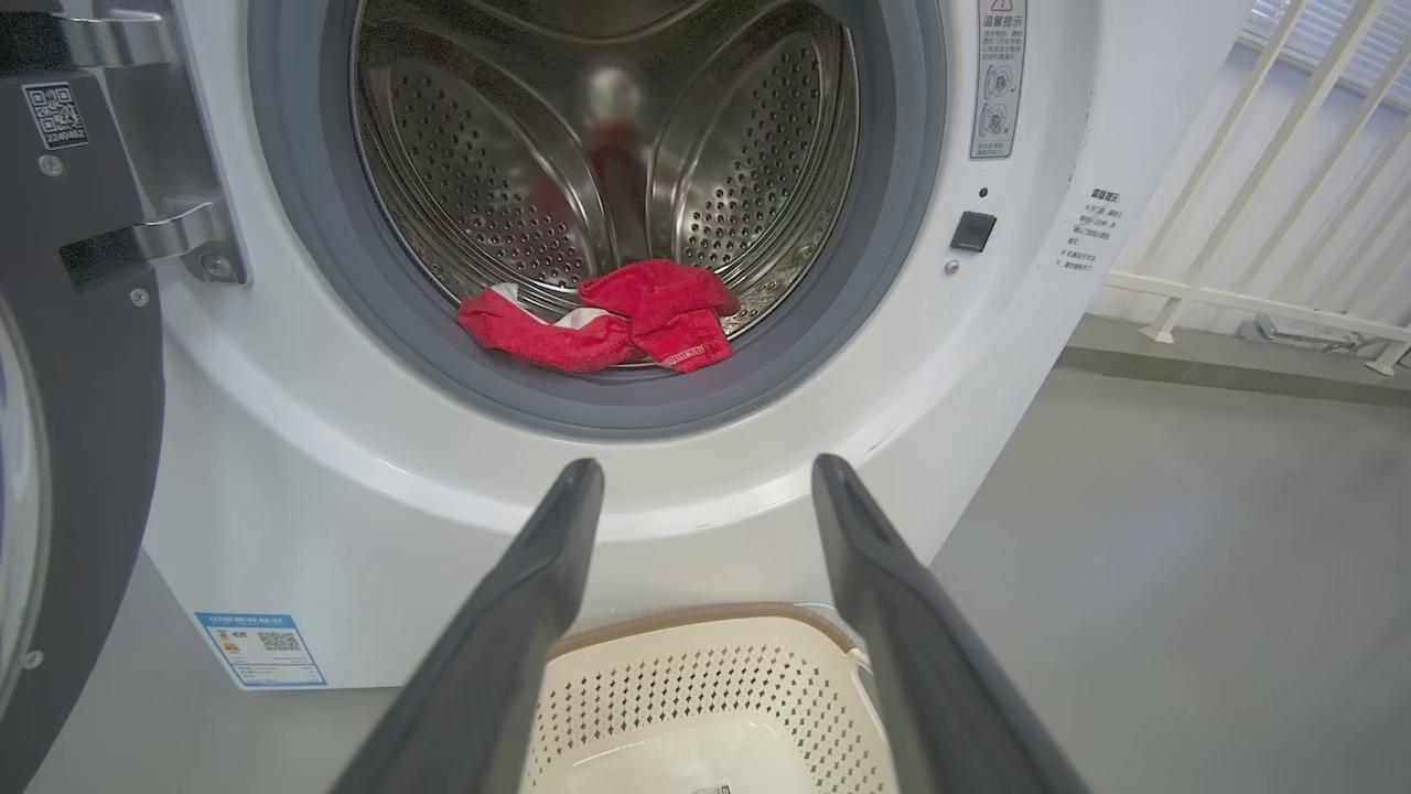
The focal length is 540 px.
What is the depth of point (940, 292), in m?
0.340
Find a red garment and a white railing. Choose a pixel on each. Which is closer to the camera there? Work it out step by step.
Red garment: pixel (668, 296), depth ≈ 39.3 cm
White railing: pixel (1261, 224), depth ≈ 128.7 cm
Compare the depths: 39.3 < 128.7
Closer: red garment
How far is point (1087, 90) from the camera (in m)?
0.266
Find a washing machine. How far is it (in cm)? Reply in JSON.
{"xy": [295, 167], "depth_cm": 24.5}
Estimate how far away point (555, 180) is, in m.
0.587
